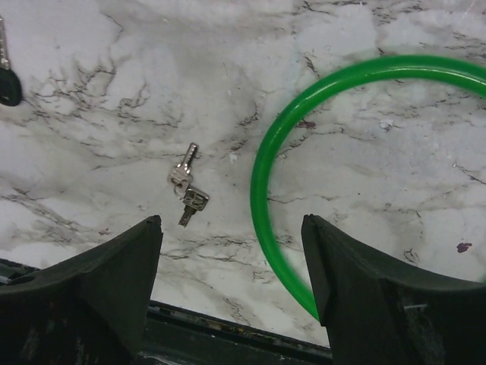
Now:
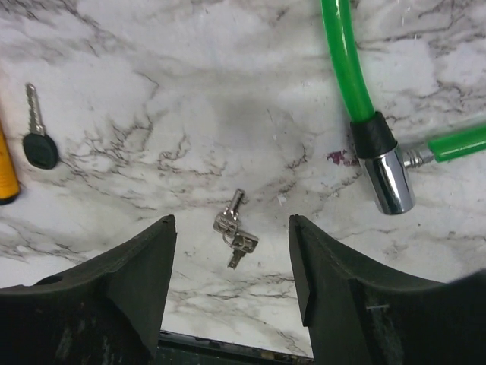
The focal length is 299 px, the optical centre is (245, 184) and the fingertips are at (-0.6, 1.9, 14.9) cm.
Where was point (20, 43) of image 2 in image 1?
out of view
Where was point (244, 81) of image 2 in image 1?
[203, 32]
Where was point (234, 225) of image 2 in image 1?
[187, 180]
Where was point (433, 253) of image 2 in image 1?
[370, 224]
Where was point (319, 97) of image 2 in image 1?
[271, 55]
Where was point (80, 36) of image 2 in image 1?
out of view
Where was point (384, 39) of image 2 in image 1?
[333, 3]
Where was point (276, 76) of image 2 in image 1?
[233, 30]
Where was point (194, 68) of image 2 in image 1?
[158, 15]
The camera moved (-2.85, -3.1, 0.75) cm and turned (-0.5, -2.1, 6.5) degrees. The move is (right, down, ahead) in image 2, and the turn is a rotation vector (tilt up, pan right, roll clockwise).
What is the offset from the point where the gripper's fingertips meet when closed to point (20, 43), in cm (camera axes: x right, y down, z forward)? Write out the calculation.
Match in image 1: out of view, so can't triangulate
Depth ~ 18.9 cm
Right of the camera ~ -14.4 cm
Down from the camera ~ -9.0 cm
Offset = (right, down, depth) - fingertips = (-14.4, -9.0, 18.9) - (-0.6, 1.9, 14.9) = (-13.8, -10.9, 4.0) cm
Would closing now pinch that exact spot? no
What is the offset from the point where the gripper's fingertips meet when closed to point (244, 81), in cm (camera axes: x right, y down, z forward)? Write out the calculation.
Match in image 1: (203, 32)
Lens distortion: small
With the camera's turn undone = (203, 32) rotated by (0.5, 2.1, -6.5) degrees = (197, 35)
Parallax in x = 197 - 244 = -47 px
Pixels from centre = 197 - 245 = -48 px
Depth = (focal length * move right - pixels from centre * move ahead) / parallax = (299 * (-2.85) - (-48) * 0.75) / (-47) = (-852.15 - (-36)) / (-47) = -816.15 / (-47) = 17.4 cm
Right of the camera = (x - centre x) * depth / focal length = (244 - 245) * 17.4 / 299 = -0.1 cm
Down from the camera = (y - centre y) * depth / focal length = (81 - 184) * 17.4 / 299 = -6.0 cm
Offset = (right, down, depth) - fingertips = (-0.1, -6.0, 17.4) - (-0.6, 1.9, 14.9) = (0.5, -7.9, 2.5) cm
Would closing now pinch that exact spot? no
